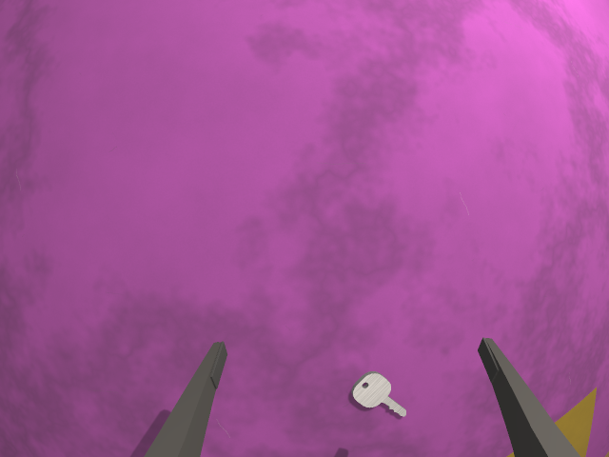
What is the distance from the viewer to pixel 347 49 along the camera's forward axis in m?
0.177

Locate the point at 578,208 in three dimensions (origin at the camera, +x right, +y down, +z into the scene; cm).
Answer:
(22.2, -1.6, 19.9)

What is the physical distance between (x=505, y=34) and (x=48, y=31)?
346 mm

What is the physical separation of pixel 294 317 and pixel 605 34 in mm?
453

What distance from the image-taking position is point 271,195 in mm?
171

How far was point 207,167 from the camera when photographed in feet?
0.549

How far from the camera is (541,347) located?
19.4cm

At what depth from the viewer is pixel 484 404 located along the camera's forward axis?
18.8 cm

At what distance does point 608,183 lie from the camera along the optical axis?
0.676ft

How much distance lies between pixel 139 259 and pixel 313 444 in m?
0.151

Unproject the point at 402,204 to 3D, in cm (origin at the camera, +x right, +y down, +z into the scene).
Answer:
(5.6, -1.4, 18.0)

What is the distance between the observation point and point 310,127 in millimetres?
174

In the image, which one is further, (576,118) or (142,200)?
(576,118)

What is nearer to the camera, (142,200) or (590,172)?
(142,200)

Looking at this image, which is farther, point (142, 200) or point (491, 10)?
point (491, 10)

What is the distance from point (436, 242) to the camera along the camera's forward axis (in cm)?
18.2

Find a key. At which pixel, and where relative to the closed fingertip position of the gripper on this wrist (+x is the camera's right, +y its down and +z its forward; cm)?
[375, 392], offset (2.2, 5.1, 5.8)

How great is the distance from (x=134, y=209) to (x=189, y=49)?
9.8 centimetres
